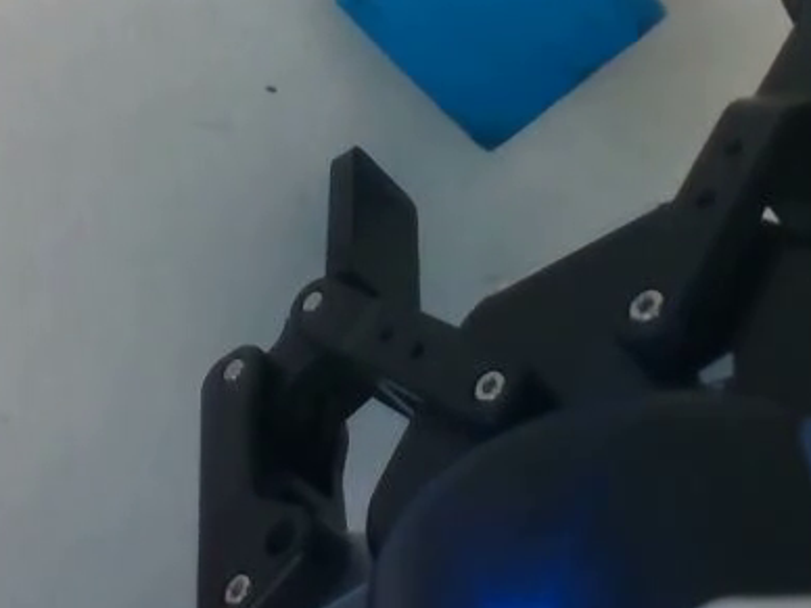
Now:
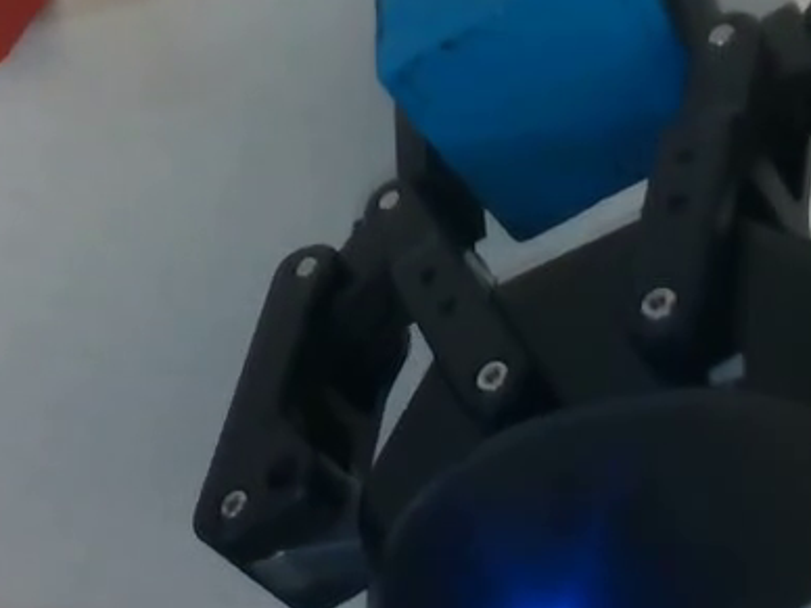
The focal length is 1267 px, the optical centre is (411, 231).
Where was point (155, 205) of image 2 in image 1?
out of view
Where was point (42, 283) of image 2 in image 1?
out of view
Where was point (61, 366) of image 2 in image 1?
out of view
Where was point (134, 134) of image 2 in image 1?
out of view
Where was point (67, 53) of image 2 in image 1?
out of view
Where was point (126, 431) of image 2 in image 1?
out of view
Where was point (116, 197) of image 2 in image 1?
out of view
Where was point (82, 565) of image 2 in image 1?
out of view
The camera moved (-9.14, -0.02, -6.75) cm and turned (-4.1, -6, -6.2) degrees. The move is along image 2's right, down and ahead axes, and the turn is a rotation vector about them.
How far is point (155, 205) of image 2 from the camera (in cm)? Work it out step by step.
Same point in image 1: out of view, so can't triangulate
Depth by eye ~ 44.8 cm
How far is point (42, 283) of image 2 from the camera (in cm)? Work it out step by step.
Same point in image 1: out of view, so can't triangulate
Depth by eye ~ 47.7 cm
